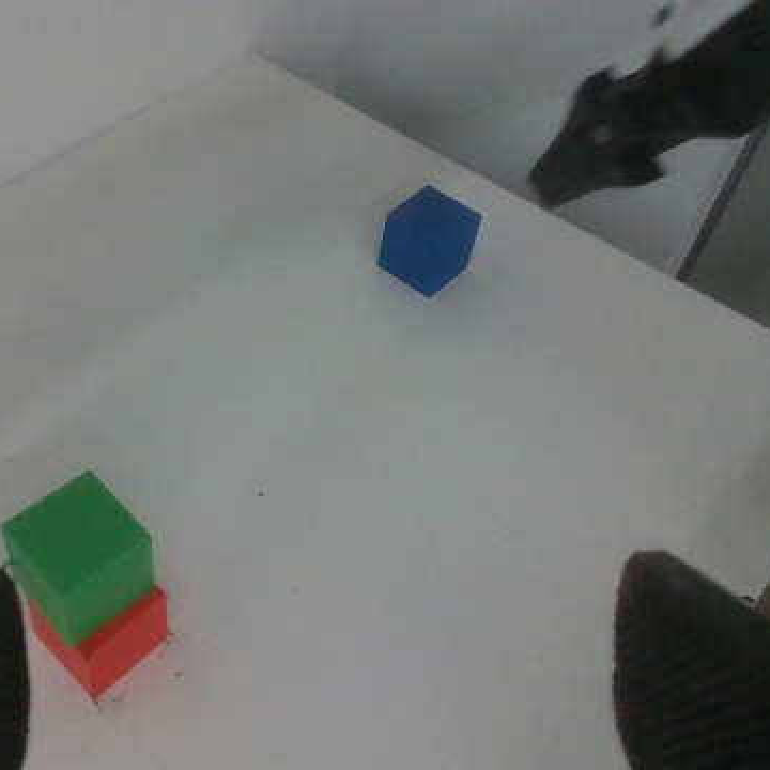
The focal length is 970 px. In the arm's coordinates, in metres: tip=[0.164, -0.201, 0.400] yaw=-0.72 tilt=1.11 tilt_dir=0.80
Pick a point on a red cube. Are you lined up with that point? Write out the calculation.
Red cube: pixel (99, 661)
Spot straight below the gripper: below the image
Offset right in the image ≈ -0.071 m
Offset up in the image ≈ 0.161 m
Image right, in the arm's axes = (cos(yaw), sin(yaw)) = (cos(-0.72), sin(-0.72)) = (0.752, -0.659)
Image up, in the arm's axes = (-sin(yaw), cos(yaw)) = (0.659, 0.752)
Move = offset right × image right + offset up × image up = -0.071 × (0.752, -0.659) + 0.161 × (0.659, 0.752) = (0.053, 0.168) m
New position = tip + move = (0.164, -0.201) + (0.053, 0.168) = (0.217, -0.033) m
Length of the move = √(0.053² + 0.168²) = 0.176 m
Lined up (within 0.02 m)? 0.176 ≥ 0.02, so no
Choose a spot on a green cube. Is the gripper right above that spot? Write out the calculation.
Green cube: pixel (80, 546)
Spot straight below the gripper: below the image
Offset right in the image ≈ -0.077 m
Offset up in the image ≈ 0.183 m
Image right, in the arm's axes = (cos(yaw), sin(yaw)) = (cos(-0.72), sin(-0.72)) = (0.752, -0.659)
Image up, in the arm's axes = (-sin(yaw), cos(yaw)) = (0.659, 0.752)
Move = offset right × image right + offset up × image up = -0.077 × (0.752, -0.659) + 0.183 × (0.659, 0.752) = (0.063, 0.188) m
New position = tip + move = (0.164, -0.201) + (0.063, 0.188) = (0.227, -0.013) m
Length of the move = √(0.063² + 0.188²) = 0.198 m
Lined up (within 0.02 m)? 0.198 ≥ 0.02, so no
